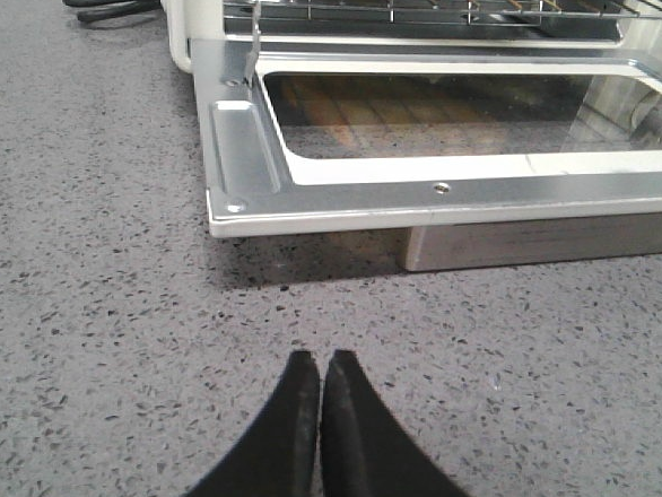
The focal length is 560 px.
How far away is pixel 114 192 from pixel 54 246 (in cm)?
4.2

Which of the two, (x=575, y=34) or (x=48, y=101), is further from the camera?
(x=575, y=34)

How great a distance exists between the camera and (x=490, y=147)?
307 mm

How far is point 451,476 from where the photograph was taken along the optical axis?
0.508 ft

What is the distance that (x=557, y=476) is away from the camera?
156mm

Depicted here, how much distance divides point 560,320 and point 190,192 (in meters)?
0.163

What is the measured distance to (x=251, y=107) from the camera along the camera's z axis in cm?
24.7

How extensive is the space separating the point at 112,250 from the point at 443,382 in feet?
0.437

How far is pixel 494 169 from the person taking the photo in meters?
0.222

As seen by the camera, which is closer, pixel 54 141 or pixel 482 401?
pixel 482 401

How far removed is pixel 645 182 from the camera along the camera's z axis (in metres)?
0.224

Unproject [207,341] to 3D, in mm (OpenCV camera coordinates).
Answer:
(-41, 31, 184)

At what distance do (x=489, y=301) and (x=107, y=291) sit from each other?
5.46 inches

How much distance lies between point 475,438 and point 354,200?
86 millimetres

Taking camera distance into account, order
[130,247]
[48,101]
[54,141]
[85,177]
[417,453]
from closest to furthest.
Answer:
[417,453] → [130,247] → [85,177] → [54,141] → [48,101]

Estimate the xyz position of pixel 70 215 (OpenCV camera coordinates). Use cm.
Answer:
(-10.9, -1.4, 23.2)

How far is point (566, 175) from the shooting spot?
0.223 meters

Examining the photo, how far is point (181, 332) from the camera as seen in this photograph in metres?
0.186

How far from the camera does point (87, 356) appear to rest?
0.176m

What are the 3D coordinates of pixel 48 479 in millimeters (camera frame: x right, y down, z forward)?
(-73, 59, 145)

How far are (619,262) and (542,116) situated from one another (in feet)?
0.478

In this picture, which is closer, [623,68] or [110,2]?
[623,68]

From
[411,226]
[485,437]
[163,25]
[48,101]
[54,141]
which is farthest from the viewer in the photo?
[163,25]
